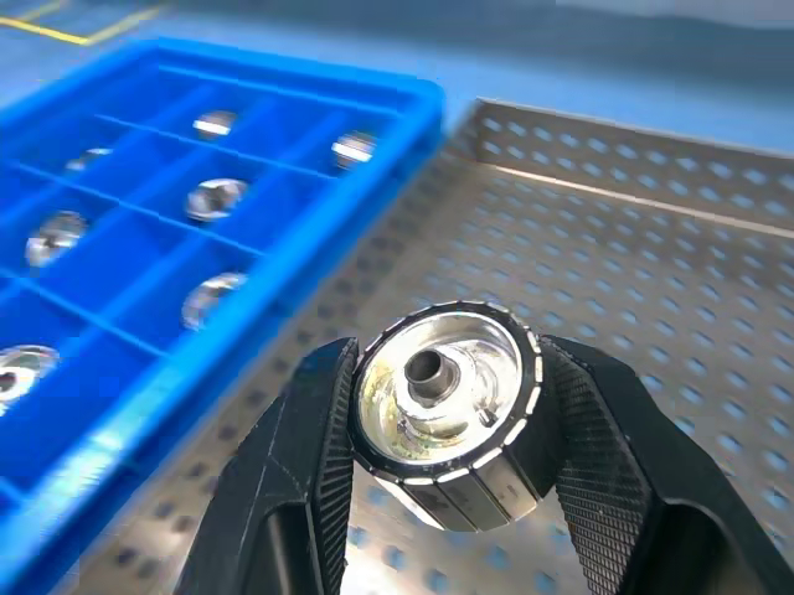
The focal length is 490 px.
Is the breadth of the metal roller located at column 455, row 433 smaller than 2 cm? (Y/N)
Answer:
N
Which one's nearer, the blue tray or the metal roller located at column 455, row 433?
Answer:
metal roller
